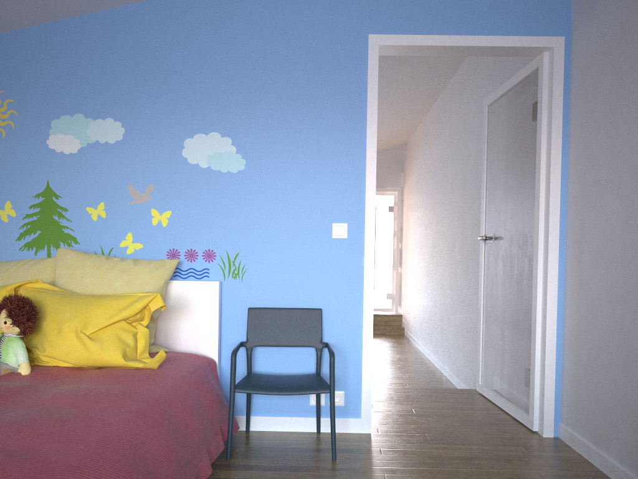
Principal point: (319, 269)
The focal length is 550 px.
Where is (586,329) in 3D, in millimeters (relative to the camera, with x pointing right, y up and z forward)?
(1302, -290, 2685)

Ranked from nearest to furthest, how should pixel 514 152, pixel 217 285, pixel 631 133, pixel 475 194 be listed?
pixel 631 133, pixel 217 285, pixel 514 152, pixel 475 194

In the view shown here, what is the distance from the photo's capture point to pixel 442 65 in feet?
17.2

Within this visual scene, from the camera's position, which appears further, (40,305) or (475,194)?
(475,194)

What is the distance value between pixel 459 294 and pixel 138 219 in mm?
3305

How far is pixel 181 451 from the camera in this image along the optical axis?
1.94 meters

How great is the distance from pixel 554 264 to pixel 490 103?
140cm

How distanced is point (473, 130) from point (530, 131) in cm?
179

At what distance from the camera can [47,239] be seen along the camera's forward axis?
9.80 feet

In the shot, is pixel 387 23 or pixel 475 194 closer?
pixel 387 23

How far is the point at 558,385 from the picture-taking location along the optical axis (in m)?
2.96

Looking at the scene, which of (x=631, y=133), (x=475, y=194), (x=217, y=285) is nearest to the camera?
(x=631, y=133)

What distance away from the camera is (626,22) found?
7.78 feet

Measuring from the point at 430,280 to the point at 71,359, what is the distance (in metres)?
5.14

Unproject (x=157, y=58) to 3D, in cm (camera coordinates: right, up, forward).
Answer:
(-86, 113, 295)

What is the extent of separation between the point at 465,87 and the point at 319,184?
292 cm

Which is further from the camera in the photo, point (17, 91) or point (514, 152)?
point (514, 152)

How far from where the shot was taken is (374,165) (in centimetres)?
294

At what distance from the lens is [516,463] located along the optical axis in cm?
258

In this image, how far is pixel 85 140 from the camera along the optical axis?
2.97 metres

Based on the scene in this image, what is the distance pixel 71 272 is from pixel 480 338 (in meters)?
2.68

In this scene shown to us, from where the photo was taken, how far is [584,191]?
274cm

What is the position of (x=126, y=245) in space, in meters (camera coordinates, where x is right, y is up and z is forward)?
(-1.04, 0.13, 2.98)
